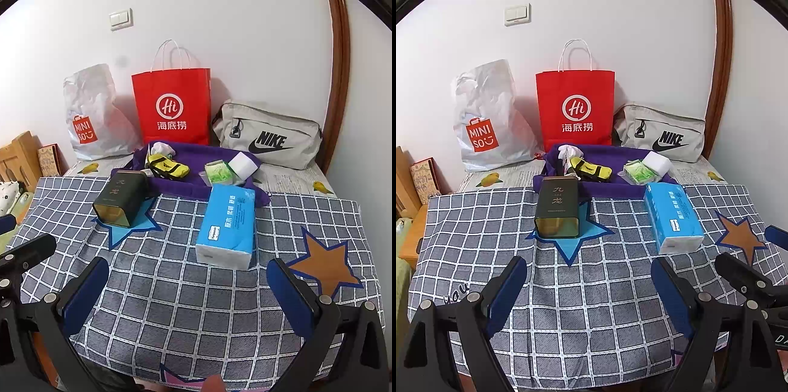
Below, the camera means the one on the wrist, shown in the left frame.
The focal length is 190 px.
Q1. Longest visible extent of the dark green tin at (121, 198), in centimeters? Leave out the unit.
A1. 14.4

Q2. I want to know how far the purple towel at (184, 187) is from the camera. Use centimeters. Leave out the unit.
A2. 41.3

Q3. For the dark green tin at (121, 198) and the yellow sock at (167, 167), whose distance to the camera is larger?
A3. yellow sock

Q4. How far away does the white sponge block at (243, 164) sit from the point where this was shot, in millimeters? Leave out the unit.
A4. 424

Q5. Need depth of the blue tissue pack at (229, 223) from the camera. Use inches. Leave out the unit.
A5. 11.6

